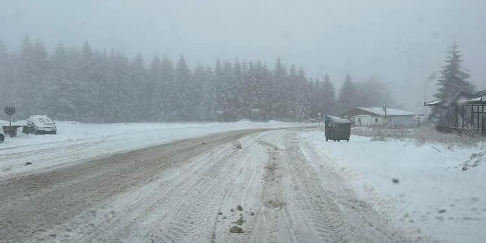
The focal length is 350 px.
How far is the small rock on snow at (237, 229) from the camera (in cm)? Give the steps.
Endpoints: (229, 230), (243, 230)
Physical size ≈ 20.3 cm
Size in pixels = 243 - 229 = 14 px
Distance from the camera = focal length × physical size / size in pixels = 350 × 20.3 / 14 = 507.5 cm
